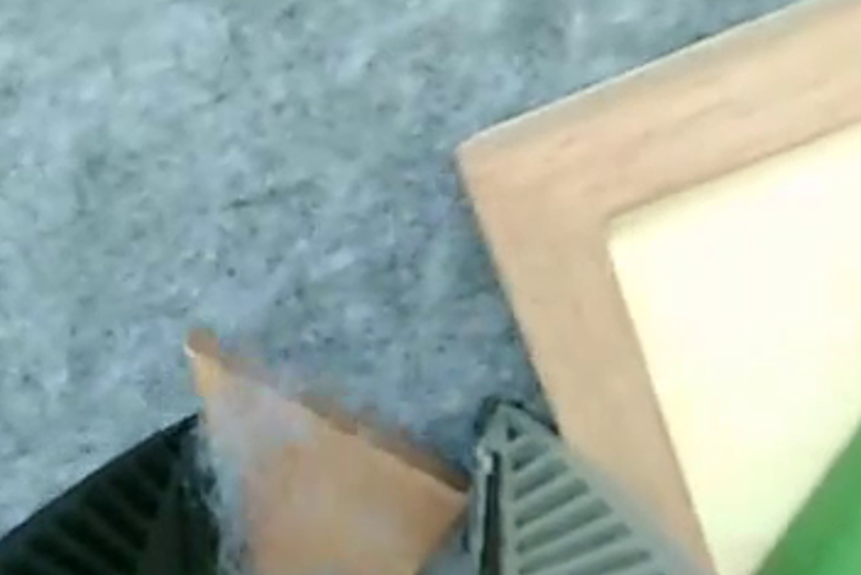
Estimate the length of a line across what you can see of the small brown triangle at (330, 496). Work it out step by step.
Actual span ≈ 2.2 cm
Endpoints: (235, 522), (441, 467)
Apparent span = √((441 - 235)² + (522 - 467)²) = 213 px
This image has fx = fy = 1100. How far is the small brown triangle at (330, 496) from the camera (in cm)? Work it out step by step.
Depth = focal length · actual span / apparent span = 1100 · 2.2 / 213 = 11.4 cm
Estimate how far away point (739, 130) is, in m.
0.10
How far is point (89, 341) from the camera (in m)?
0.12
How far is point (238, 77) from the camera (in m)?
0.10
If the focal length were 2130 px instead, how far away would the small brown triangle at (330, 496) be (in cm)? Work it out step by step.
Depth = focal length · actual span / apparent span = 2130 · 2.2 / 213 = 22.0 cm
